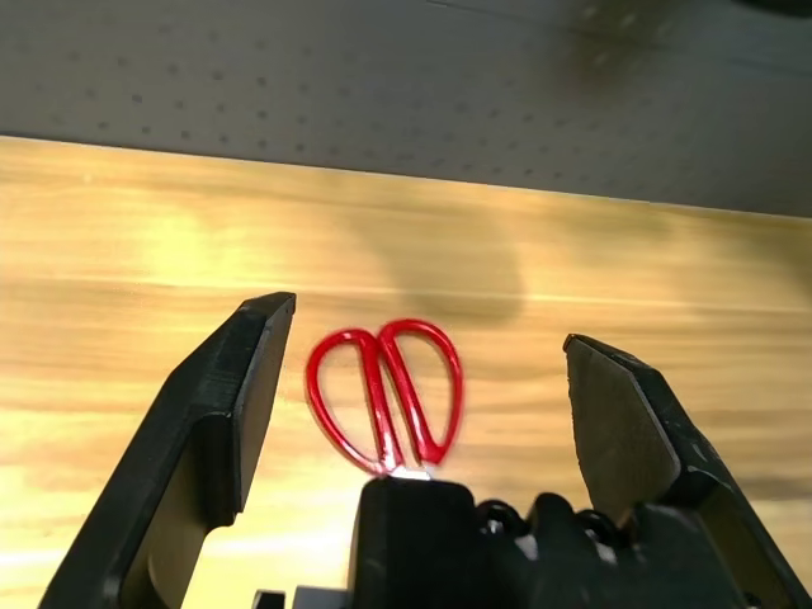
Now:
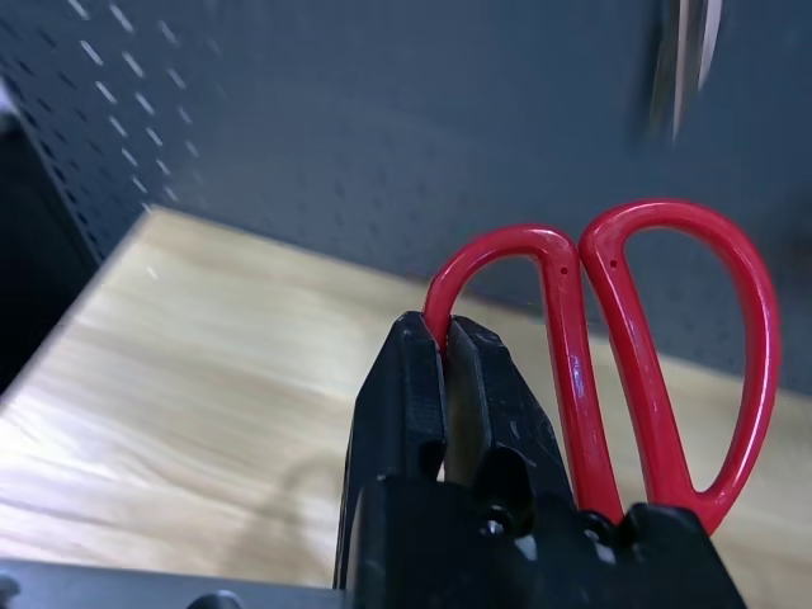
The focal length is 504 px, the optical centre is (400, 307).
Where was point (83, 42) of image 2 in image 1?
out of view
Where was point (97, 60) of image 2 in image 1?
out of view
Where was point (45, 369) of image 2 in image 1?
out of view
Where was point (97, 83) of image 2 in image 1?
out of view
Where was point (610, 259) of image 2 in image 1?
moved
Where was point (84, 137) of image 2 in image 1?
out of view
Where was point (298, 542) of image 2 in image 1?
hidden
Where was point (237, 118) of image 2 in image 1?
out of view
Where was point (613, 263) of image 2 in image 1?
moved
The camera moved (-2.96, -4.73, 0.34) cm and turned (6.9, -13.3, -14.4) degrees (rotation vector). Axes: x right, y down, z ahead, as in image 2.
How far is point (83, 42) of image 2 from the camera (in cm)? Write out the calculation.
Match in image 1: out of view, so can't triangulate
Depth ≈ 25.8 cm
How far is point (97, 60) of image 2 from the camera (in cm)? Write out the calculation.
Match in image 1: out of view, so can't triangulate
Depth ≈ 26.5 cm
